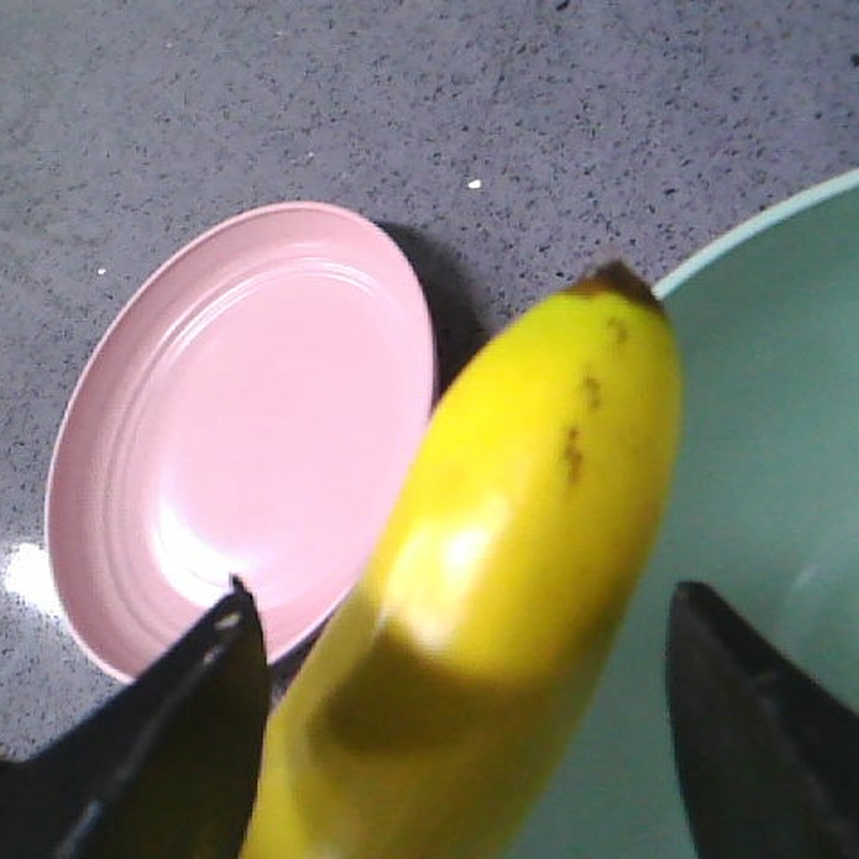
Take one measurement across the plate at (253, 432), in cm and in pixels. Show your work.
Actual size ≈ 19.7 cm
Edges: (126, 678), (343, 209)
Size in pixels = √((343 − 126)² + (678 − 209)²) = 517 px
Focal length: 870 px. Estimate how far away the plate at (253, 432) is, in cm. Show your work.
Depth = focal length × actual size ÷ size in pixels = 870 × 19.7 ÷ 517 = 33.2 cm
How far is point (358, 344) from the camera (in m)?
0.345
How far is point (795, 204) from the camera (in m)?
0.177
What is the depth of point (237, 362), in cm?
38.1
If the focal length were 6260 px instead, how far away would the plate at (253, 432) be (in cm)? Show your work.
Depth = focal length × actual size ÷ size in pixels = 6260 × 19.7 ÷ 517 = 238.5 cm
